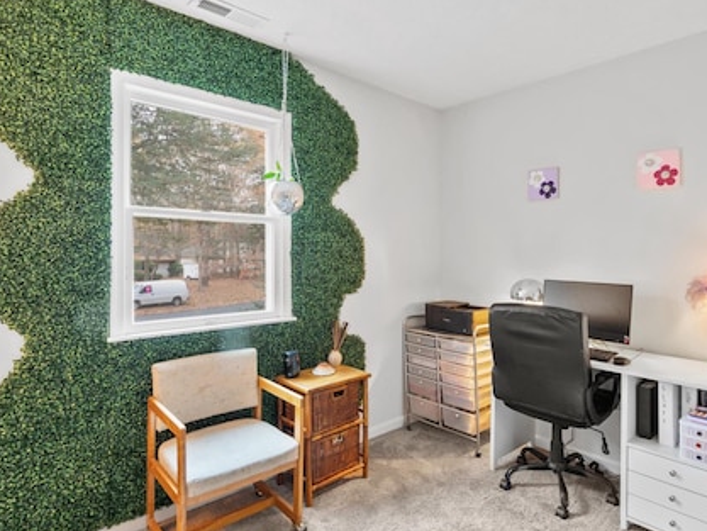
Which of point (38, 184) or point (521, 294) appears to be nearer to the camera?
point (38, 184)

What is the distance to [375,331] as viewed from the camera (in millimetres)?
3464

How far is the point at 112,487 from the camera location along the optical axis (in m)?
2.27

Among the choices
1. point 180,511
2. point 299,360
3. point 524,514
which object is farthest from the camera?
point 299,360

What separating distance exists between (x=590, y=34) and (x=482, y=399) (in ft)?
8.00

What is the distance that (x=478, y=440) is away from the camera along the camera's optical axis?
10.4 feet

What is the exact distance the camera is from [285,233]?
290cm

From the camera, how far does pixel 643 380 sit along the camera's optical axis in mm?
2382

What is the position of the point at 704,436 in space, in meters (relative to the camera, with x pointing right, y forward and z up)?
(1.63, 2.06, -0.79)

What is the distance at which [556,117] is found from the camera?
3.09 metres

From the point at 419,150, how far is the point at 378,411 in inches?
83.8

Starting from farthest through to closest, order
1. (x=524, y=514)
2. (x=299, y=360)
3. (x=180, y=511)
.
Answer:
(x=299, y=360) → (x=524, y=514) → (x=180, y=511)

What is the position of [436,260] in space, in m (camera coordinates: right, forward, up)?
(0.74, 3.92, 0.05)

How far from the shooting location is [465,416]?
3242 millimetres

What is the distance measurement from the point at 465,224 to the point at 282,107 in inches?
70.7

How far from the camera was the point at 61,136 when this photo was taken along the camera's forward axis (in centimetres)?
205

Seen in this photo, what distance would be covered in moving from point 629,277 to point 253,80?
104 inches

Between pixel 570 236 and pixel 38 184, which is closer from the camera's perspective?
pixel 38 184

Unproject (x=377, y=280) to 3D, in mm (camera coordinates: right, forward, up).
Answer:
(190, 3463, -108)

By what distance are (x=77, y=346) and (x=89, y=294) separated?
0.79 ft

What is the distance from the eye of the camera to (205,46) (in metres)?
2.48

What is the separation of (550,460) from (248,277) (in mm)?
2139

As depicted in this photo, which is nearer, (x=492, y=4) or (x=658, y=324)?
(x=492, y=4)
